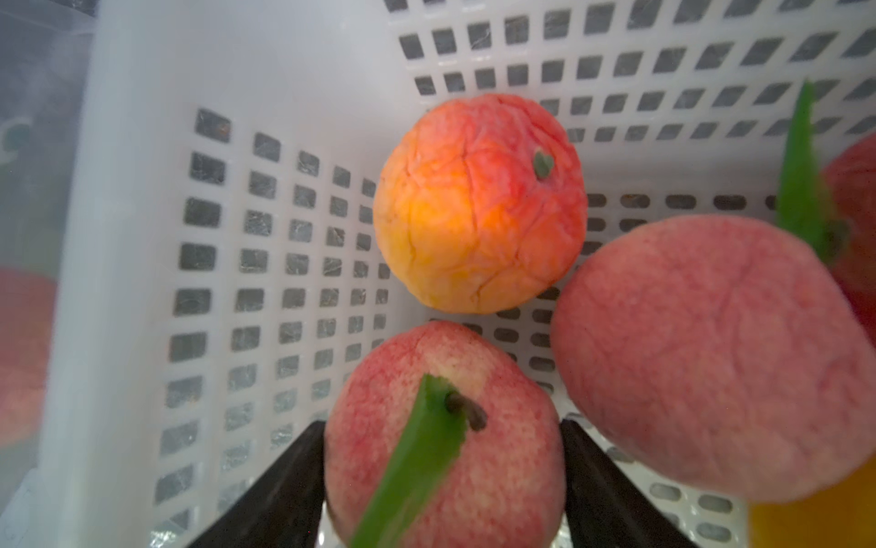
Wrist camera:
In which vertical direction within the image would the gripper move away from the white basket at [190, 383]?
down
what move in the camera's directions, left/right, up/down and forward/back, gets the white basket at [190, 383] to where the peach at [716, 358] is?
right by 11.5 centimetres, then up by 1.1 centimetres, then back by 1.8 centimetres
